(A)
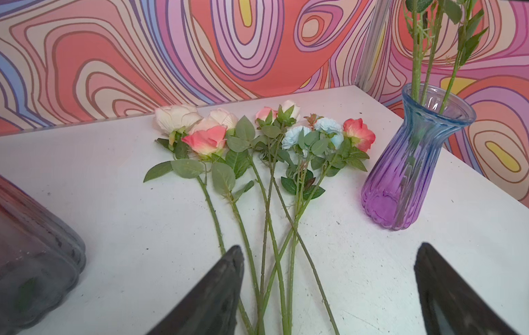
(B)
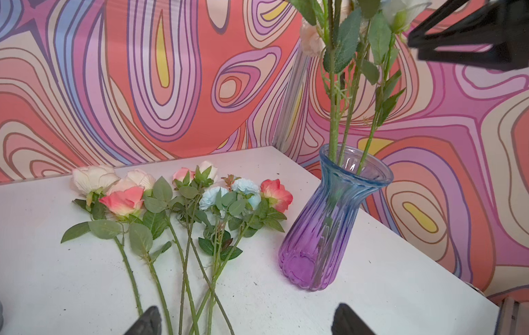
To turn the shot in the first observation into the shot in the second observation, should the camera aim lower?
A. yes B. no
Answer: B.
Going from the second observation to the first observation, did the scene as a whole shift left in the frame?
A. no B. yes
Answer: A.
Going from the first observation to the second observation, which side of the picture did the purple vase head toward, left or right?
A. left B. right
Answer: A.
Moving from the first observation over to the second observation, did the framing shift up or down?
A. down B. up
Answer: B.
